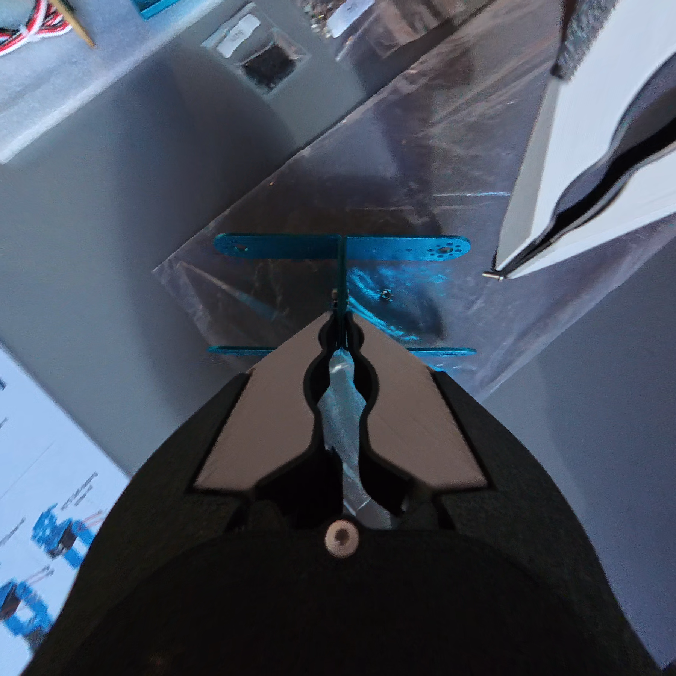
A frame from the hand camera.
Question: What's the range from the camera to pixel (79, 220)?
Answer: 18.9 cm.

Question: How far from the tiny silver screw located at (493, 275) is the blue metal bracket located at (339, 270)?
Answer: 7.0 cm.

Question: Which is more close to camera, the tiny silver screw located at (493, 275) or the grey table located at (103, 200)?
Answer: The tiny silver screw.

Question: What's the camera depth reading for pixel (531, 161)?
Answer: 10.0 cm.

